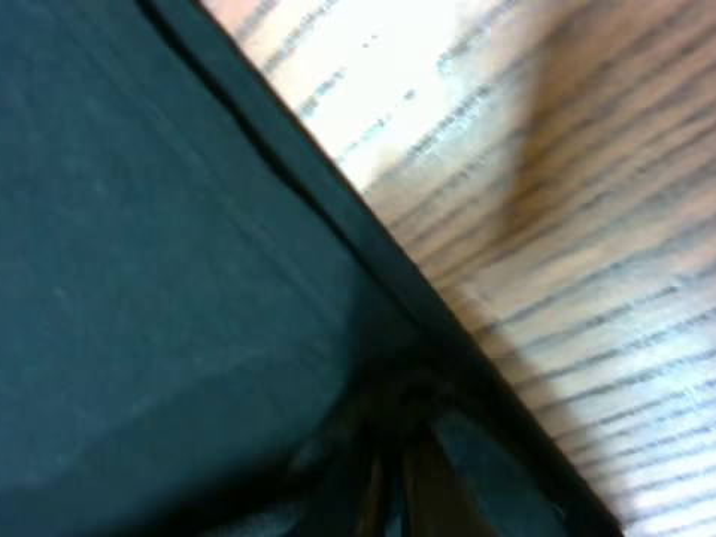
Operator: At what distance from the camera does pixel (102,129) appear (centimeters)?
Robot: ~12.1 centimeters
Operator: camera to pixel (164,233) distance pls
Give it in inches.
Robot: ~5.1 inches
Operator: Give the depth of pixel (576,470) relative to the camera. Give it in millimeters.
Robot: ~118 millimeters
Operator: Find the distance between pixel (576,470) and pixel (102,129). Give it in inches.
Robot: ~5.7 inches
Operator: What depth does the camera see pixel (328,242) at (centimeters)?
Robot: ~11.1 centimeters
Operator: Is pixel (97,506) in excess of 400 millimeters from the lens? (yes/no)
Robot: no
